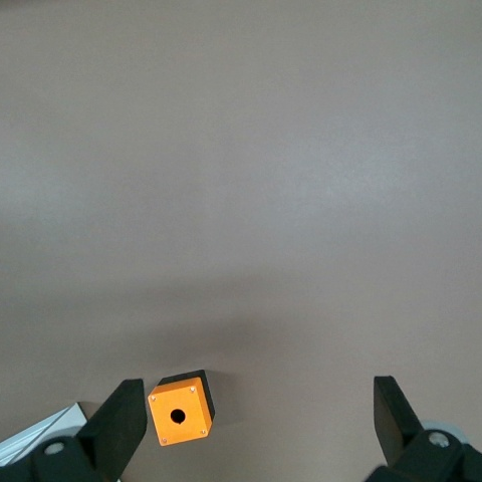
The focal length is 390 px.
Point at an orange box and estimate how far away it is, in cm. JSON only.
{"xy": [181, 407], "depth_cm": 55.3}
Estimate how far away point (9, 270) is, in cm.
60.6
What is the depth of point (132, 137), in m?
0.59
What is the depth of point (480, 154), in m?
0.59
